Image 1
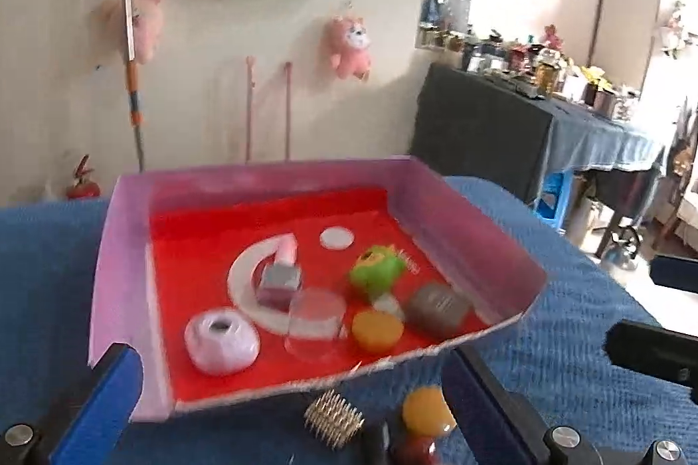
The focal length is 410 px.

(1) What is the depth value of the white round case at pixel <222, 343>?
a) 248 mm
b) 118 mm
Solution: a
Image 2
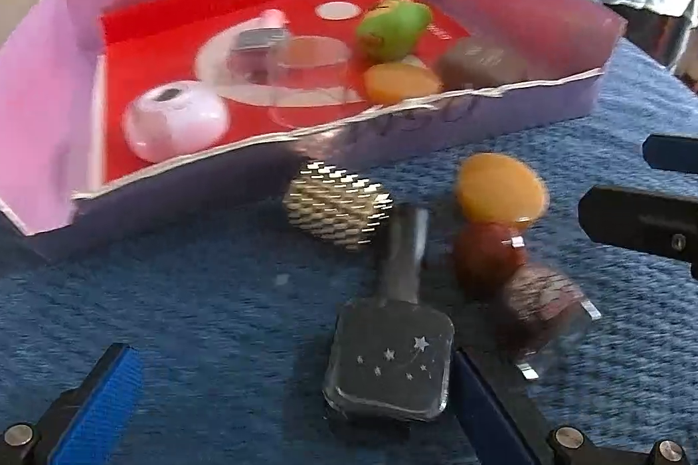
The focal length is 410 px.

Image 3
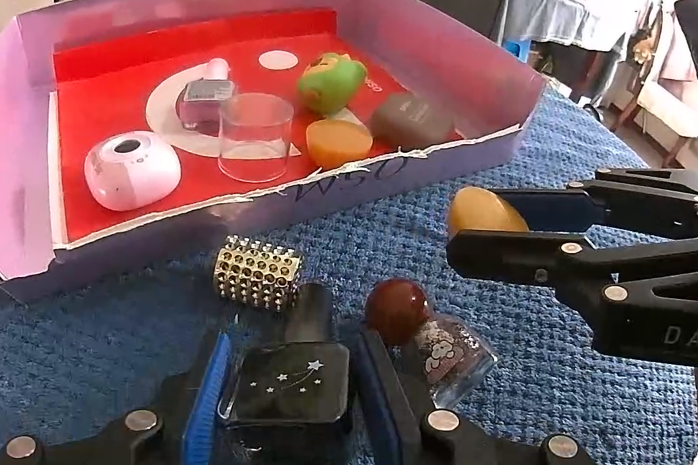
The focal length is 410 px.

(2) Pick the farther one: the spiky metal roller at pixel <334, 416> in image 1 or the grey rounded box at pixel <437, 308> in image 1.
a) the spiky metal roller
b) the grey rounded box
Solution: b
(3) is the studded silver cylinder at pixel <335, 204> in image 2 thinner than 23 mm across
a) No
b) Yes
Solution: a
